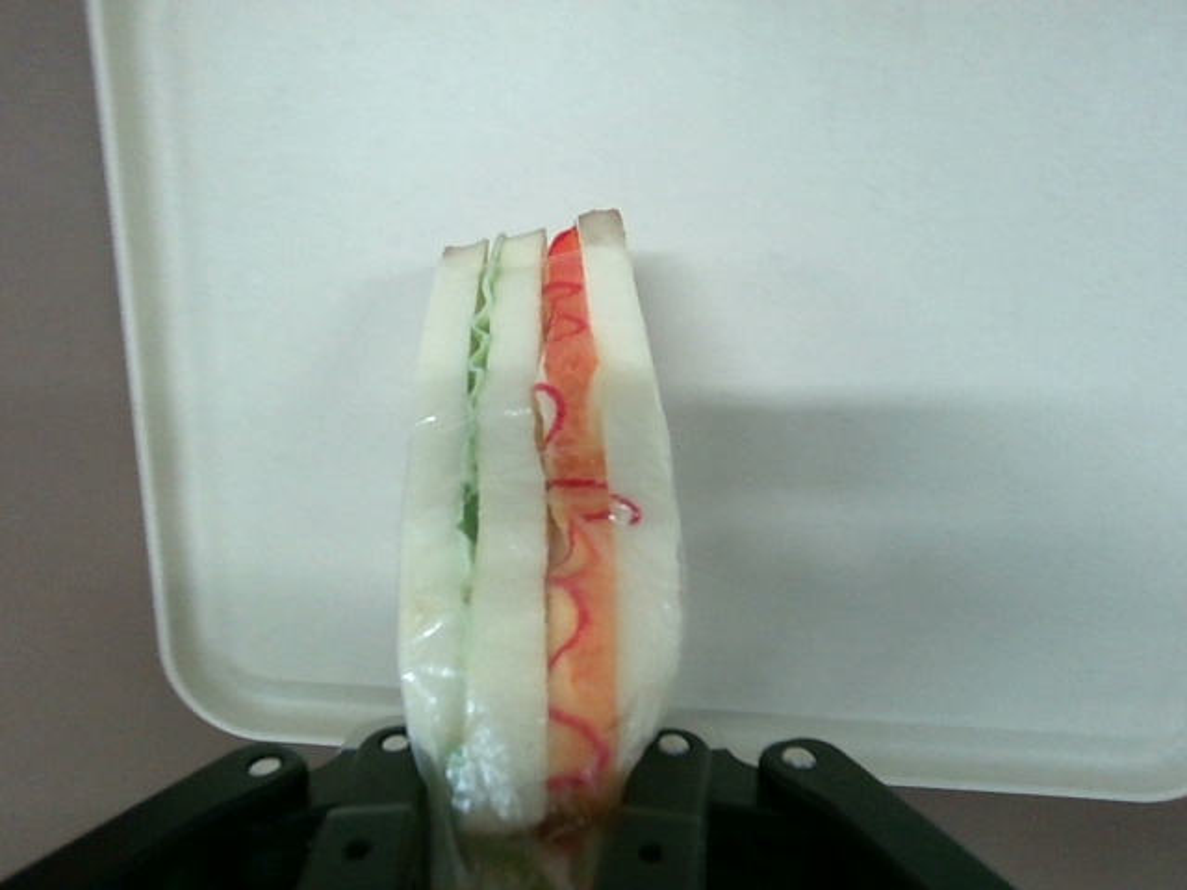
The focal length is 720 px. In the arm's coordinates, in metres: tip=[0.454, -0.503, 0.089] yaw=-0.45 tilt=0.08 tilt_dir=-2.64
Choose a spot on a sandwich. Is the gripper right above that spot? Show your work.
Sandwich: at (540, 538)
Spot straight below the gripper: (572, 551)
Error right in the image: about 0.004 m
Error up in the image: about 0.046 m
Image right, in the arm's axes = (cos(yaw), sin(yaw)) = (cos(-0.45), sin(-0.45)) = (0.900, -0.435)
Image up, in the arm's axes = (-sin(yaw), cos(yaw)) = (0.435, 0.900)
Move = error right * image right + error up * image up = 0.004 * (0.900, -0.435) + 0.046 * (0.435, 0.900) = (0.024, 0.040) m
New position = tip + move = (0.454, -0.503) + (0.024, 0.040) = (0.478, -0.463) m
Distance to move = sqrt(0.024^2 + 0.040^2) = 0.047 m
Lined up (within 0.02 m)? 0.047 >= 0.02, so no
